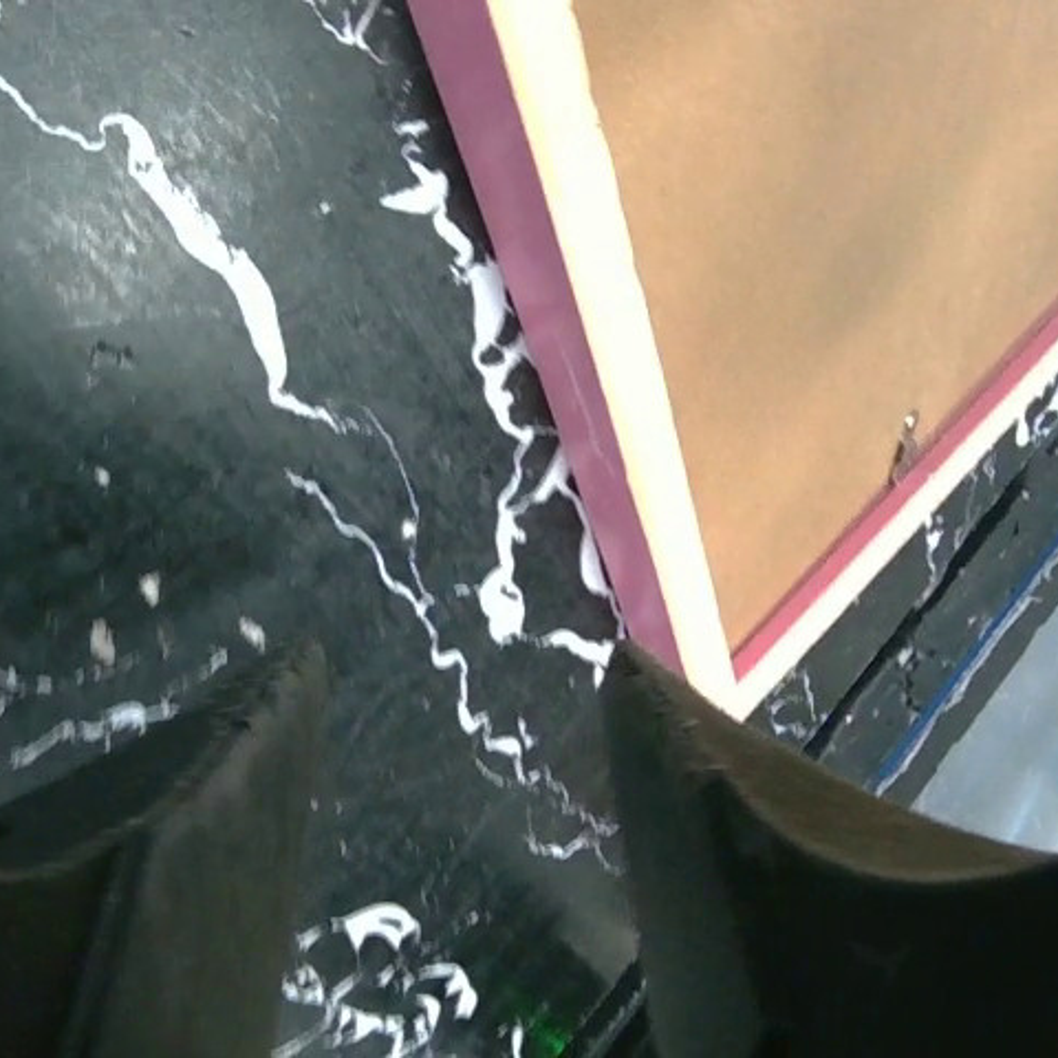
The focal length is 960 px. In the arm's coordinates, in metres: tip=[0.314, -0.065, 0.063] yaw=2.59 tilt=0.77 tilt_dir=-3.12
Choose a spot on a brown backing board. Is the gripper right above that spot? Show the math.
Brown backing board: at (891, 155)
Where the gripper would land: (315, 546)
Offset right in the picture ~ 0.167 m
Offset up in the picture ~ 0.059 m
Picture right, in the arm's axes = (cos(yaw), sin(yaw)) = (cos(2.59), sin(2.59)) = (-0.852, 0.524)
Picture up, in the arm's axes = (-sin(yaw), cos(yaw)) = (-0.524, -0.852)
Move = offset right * picture right + offset up * picture up = 0.167 * (-0.852, 0.524) + 0.059 * (-0.524, -0.852) = (-0.173, 0.037) m
Target = tip + move = (0.314, -0.065) + (-0.173, 0.037) = (0.141, -0.028) m
Distance to move = sqrt((-0.173)**2 + 0.037**2) = 0.177 m
Lined up (within 0.02 m)? 0.177 >= 0.02, so no
